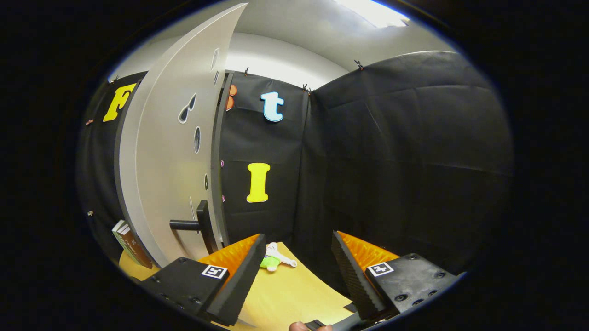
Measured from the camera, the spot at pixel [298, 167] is 47.5 inches away.
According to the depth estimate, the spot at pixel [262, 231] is 42.3 inches from the camera.
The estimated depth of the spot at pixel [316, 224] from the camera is 42.9 inches.
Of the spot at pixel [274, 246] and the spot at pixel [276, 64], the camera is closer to the spot at pixel [274, 246].
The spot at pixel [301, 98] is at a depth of 46.2 inches.
